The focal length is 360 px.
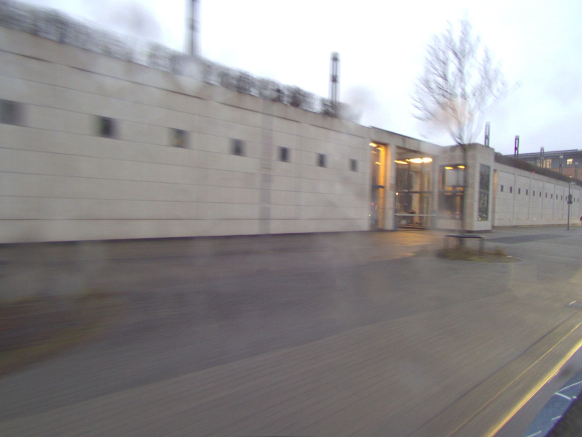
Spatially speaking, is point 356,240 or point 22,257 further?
point 356,240

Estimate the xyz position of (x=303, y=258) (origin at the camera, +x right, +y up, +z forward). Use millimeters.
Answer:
(315, -1005, 9560)

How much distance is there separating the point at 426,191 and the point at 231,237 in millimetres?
16803

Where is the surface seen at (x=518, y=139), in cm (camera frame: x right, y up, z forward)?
(2452, 824, 3992)

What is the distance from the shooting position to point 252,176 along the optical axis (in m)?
14.5

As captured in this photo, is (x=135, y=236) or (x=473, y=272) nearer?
(x=473, y=272)

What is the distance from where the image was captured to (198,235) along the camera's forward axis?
13.0 m

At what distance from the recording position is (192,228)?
12.8 meters

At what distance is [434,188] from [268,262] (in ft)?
65.3

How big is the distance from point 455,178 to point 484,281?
40.3 feet

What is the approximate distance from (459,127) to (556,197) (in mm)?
42593

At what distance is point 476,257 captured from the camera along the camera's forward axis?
1106 cm

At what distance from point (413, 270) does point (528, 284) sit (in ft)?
7.26

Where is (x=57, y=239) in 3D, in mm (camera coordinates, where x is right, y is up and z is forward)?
(-6602, -560, 9954)

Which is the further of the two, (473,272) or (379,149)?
(379,149)

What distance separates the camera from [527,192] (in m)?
37.6

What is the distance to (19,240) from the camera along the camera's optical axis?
9.37m

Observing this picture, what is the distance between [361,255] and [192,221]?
6.04m

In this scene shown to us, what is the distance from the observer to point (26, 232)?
946 centimetres

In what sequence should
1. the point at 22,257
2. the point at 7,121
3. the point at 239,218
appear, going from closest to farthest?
1. the point at 22,257
2. the point at 7,121
3. the point at 239,218

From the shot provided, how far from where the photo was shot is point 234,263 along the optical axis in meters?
8.35

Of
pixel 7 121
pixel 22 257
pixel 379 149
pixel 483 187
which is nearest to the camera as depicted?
pixel 22 257

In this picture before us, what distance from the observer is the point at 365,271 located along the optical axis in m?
8.11
